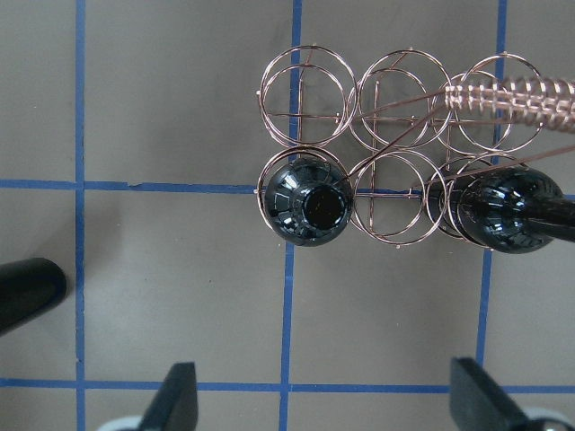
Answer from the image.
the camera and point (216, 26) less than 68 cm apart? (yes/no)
Yes.
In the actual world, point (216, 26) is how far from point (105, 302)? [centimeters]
Estimated: 34.3 cm.
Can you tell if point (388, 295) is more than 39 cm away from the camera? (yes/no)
Yes.
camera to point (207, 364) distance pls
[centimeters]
It's roughly 49.8 cm from the lens.
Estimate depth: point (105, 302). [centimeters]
Approximately 48.8 cm.
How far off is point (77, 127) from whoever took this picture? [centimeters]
It's about 47.1 cm away.
